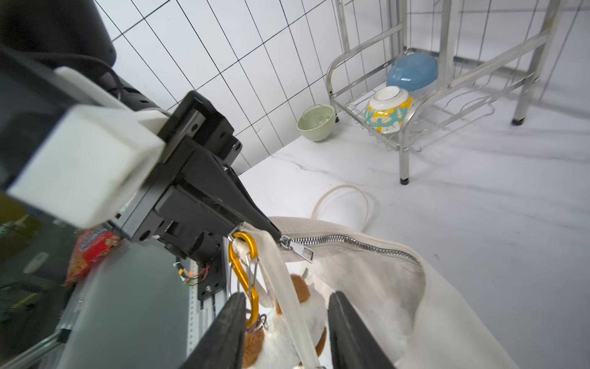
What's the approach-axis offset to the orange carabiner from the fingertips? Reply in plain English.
3.9 centimeters.
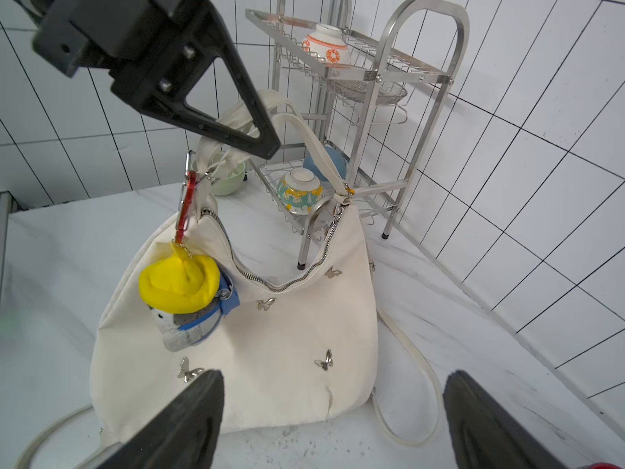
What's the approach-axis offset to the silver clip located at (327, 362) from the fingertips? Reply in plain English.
18.9 centimeters.
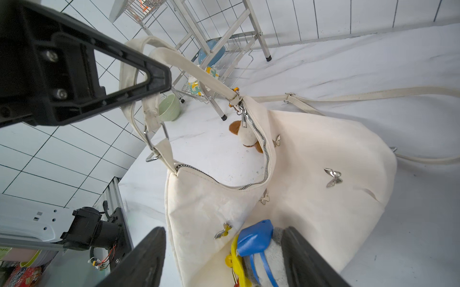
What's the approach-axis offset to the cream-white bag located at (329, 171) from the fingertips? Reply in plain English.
13.6 centimeters.
